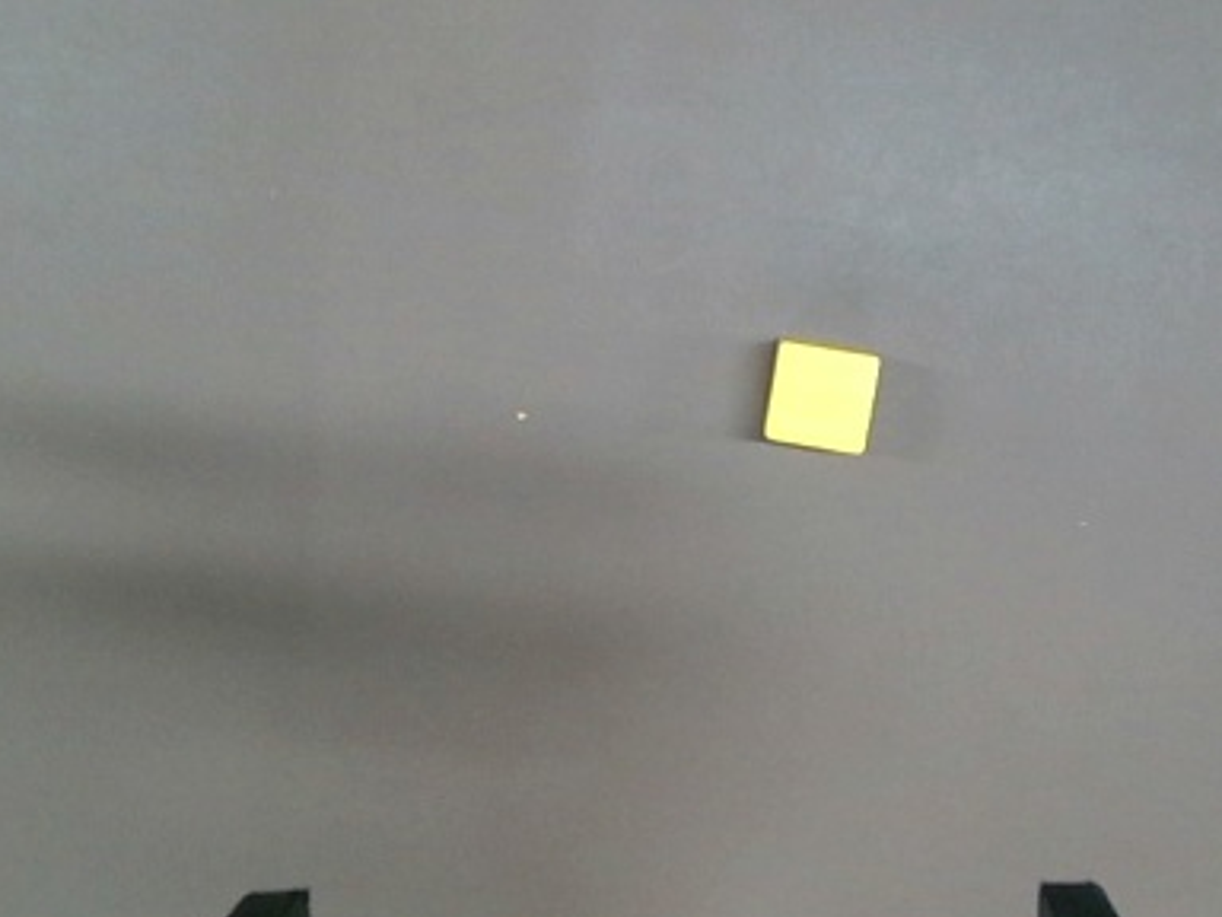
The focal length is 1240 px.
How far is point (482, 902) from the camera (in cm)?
69.4
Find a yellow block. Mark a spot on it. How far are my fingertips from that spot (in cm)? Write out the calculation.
Where the fingertips would meet: pixel (677, 909), depth ~ 16.4 cm
Yellow block: pixel (825, 390), depth ~ 60.3 cm
Ahead = object depth - fingertip depth = 60.3 - 16.4 = 43.9 cm
Right of the fingertips ~ 4.3 cm
Down from the fingertips ~ -9.4 cm
Straight-line distance = sqrt(ahead**2 + right**2 + down**2) = sqrt(43.9**2 + 4.3**2 + (-9.4)**2) = 45.1 cm
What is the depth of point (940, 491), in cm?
65.8
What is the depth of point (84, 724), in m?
0.681
